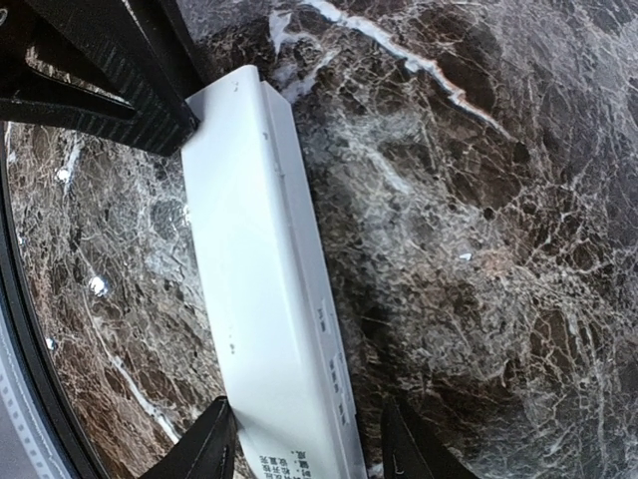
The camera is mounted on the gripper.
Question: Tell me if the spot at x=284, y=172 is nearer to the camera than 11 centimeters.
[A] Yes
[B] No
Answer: A

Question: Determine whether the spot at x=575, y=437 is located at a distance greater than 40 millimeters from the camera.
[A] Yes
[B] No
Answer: A

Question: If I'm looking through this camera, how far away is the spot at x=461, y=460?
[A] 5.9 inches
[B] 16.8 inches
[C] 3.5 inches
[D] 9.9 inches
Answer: C

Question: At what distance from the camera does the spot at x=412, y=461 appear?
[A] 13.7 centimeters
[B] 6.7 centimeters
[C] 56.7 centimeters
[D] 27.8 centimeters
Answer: B

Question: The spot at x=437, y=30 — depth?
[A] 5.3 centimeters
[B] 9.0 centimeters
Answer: B

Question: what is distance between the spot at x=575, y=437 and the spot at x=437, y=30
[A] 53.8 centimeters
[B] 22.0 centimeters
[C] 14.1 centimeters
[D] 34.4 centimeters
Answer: C

